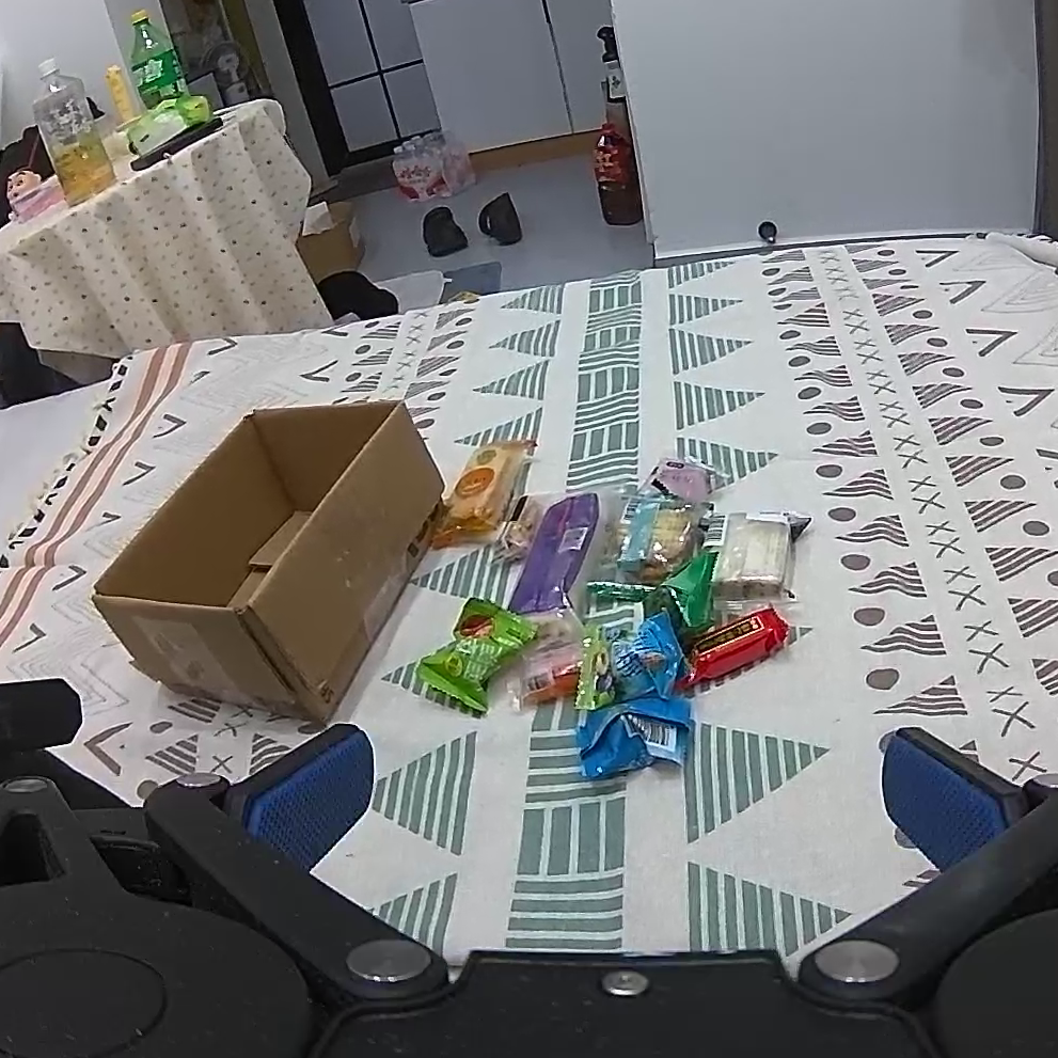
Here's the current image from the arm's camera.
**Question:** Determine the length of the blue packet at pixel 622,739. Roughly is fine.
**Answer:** 2 inches

